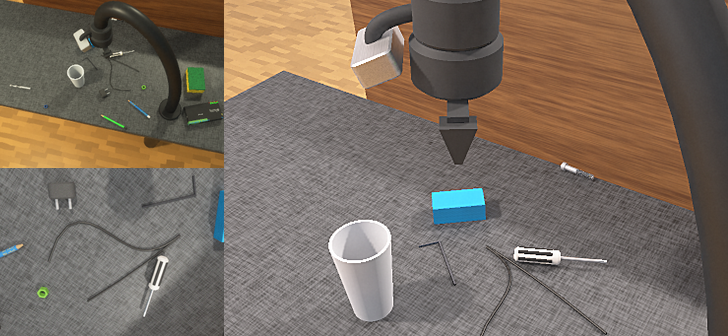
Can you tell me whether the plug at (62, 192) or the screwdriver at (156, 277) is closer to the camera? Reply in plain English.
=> The plug is closest.
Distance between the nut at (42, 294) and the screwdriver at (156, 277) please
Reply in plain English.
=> I get 196 mm.
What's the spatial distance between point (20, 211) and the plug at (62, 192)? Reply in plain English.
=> Close to 80 mm.
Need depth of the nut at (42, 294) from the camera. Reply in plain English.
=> The nut at (42, 294) sits about 361 mm away.
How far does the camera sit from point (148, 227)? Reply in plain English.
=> Estimated at 325 mm.
